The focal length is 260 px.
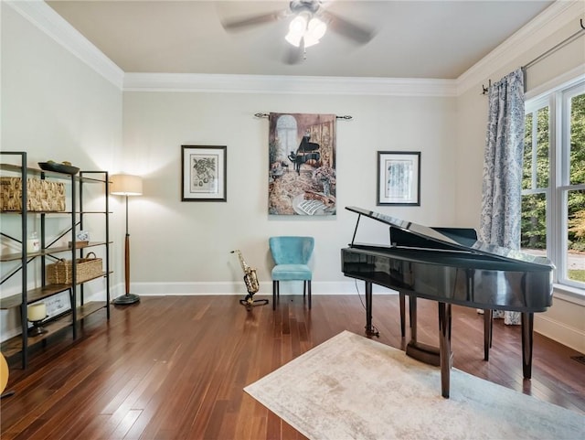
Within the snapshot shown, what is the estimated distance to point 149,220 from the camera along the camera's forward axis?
3729 millimetres

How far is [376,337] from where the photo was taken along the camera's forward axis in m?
2.50

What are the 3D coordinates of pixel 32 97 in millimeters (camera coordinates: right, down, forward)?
(-2412, -1136, 2410)

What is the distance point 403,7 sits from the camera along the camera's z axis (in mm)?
2395

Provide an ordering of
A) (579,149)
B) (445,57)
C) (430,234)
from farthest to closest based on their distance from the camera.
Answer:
(445,57)
(579,149)
(430,234)

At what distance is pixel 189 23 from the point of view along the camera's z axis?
8.58 ft

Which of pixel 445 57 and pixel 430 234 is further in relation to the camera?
pixel 445 57

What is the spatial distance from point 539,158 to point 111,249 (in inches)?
208

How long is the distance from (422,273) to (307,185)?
2.33 metres

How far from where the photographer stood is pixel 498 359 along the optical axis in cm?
212

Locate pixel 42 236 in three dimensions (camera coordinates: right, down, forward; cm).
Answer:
(-241, 16, 250)

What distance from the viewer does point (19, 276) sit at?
230 cm

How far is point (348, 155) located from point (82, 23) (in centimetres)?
335

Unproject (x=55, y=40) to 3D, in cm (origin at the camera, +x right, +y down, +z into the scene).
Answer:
(-241, -182, 264)

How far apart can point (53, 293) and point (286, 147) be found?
9.79 feet

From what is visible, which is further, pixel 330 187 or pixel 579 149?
pixel 330 187

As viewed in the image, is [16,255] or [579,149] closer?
[16,255]

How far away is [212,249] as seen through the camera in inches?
148

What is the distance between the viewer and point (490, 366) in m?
2.03

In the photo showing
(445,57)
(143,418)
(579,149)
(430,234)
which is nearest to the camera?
(143,418)

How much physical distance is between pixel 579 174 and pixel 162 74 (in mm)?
4894

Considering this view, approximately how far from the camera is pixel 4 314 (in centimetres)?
219

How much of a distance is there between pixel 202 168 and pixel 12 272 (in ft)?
7.23
